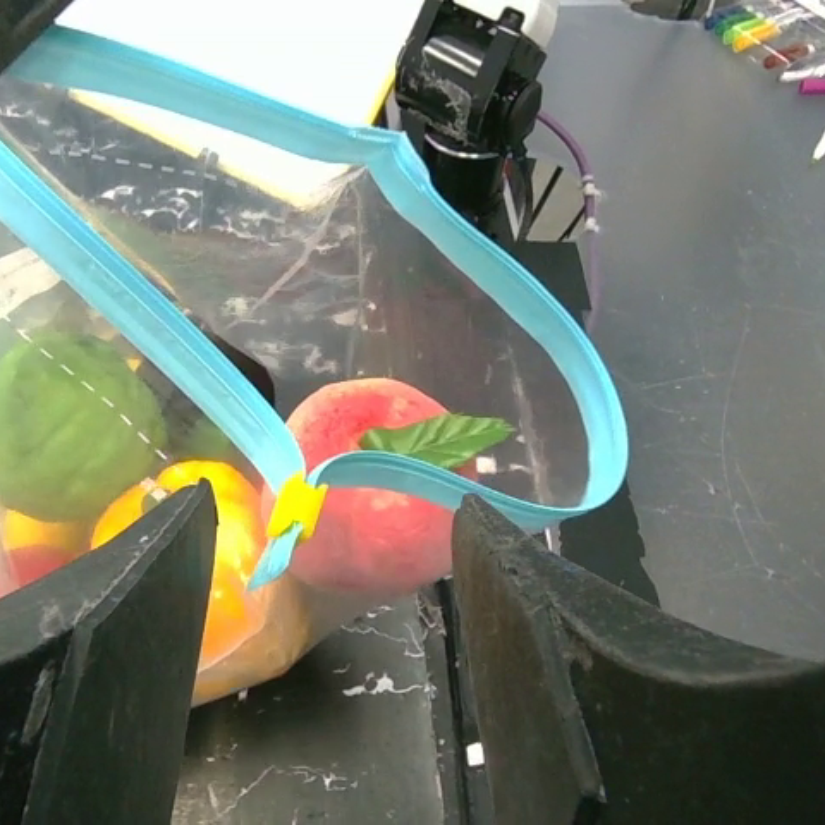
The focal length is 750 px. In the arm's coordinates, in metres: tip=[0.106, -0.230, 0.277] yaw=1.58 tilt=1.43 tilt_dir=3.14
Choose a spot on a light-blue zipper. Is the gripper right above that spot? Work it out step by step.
Light-blue zipper: pixel (73, 59)
Going straight down, the gripper lands at: (316, 736)
Error right in the picture ≈ -0.061 m
Error up in the picture ≈ 0.097 m
Picture right, in the arm's axes = (cos(yaw), sin(yaw)) = (cos(1.58), sin(1.58)) = (-0.009, 1.000)
Picture up, in the arm's axes = (-sin(yaw), cos(yaw)) = (-1.000, -0.009)
Move = error right × picture right + error up × picture up = -0.061 × (-0.009, 1.000) + 0.097 × (-1.000, -0.009) = (-0.096, -0.062) m
New position = tip + move = (0.106, -0.230) + (-0.096, -0.062) = (0.010, -0.292) m
Distance to move = √((-0.096)² + (-0.062)²) = 0.114 m
Lined up (within 0.02 m)? 0.114 ≥ 0.02, so no
